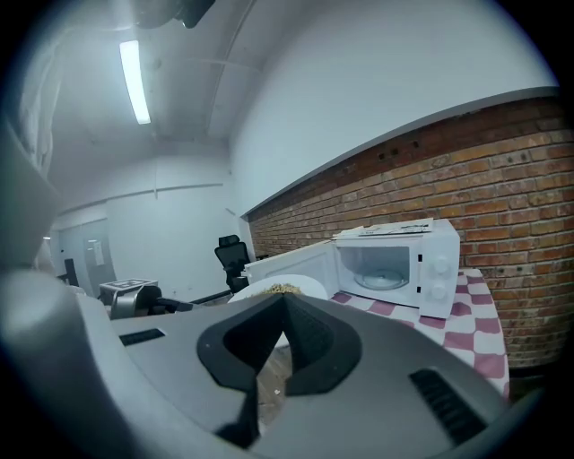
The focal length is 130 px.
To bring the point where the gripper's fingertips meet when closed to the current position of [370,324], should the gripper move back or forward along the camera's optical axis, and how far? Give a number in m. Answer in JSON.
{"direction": "back", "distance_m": 0.051}

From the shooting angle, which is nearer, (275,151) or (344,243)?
(344,243)

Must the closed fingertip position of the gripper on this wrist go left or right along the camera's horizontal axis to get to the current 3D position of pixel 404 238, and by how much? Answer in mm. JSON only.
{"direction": "right", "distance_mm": 348}

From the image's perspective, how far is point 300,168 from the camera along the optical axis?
953mm

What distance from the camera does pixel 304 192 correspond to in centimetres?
115.6

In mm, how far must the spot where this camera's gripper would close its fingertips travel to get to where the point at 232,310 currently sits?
44

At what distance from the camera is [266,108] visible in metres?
1.13

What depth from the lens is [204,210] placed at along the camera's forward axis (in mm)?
2184

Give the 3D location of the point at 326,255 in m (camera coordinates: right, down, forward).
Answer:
(0.157, 0.112, 0.527)

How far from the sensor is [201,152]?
84.56 inches

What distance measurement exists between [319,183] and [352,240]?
65.1 cm

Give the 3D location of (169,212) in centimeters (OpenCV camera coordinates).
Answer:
(-197.6, -25.8, 186.1)

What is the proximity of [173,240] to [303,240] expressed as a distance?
213.8cm

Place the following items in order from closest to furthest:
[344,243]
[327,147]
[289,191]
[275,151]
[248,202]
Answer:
1. [344,243]
2. [327,147]
3. [275,151]
4. [289,191]
5. [248,202]

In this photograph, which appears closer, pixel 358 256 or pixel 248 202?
pixel 358 256

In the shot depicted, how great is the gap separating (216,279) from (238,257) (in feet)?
2.33

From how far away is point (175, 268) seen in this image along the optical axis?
184.2cm

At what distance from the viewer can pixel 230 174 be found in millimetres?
2456

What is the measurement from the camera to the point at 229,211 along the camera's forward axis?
2416mm

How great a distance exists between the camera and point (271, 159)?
124.3 centimetres

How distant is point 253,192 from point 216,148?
5.230 feet

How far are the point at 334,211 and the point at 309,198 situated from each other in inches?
10.21

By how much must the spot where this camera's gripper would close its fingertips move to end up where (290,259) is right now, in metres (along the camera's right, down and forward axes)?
(0.017, 0.056, 0.341)

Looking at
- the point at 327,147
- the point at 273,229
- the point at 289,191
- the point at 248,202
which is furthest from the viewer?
the point at 248,202

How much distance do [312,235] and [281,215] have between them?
503 mm

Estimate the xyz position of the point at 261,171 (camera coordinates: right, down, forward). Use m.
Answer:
(-0.287, -0.625, 1.441)

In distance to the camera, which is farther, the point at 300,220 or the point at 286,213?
the point at 286,213
